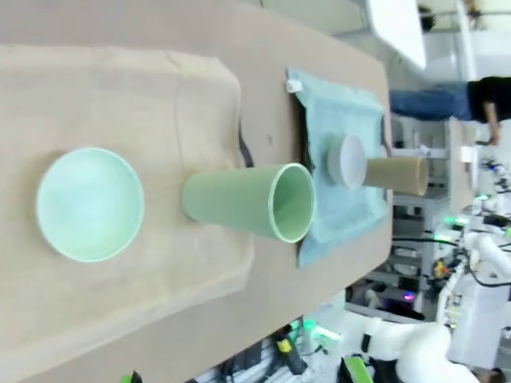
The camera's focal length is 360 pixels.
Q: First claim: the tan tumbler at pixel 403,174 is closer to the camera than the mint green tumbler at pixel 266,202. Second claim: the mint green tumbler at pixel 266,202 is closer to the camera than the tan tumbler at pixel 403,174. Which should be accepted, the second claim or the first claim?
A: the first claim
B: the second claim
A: B
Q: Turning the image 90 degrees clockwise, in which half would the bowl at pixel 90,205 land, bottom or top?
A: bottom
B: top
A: B
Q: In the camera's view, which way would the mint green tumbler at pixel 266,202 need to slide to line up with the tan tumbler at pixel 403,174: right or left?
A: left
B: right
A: B
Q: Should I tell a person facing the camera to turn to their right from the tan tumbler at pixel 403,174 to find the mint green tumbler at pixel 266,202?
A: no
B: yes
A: B
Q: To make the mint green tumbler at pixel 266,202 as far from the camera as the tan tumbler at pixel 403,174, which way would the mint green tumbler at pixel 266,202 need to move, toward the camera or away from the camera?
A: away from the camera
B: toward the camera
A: A
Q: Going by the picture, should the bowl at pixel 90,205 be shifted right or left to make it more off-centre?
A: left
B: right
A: A
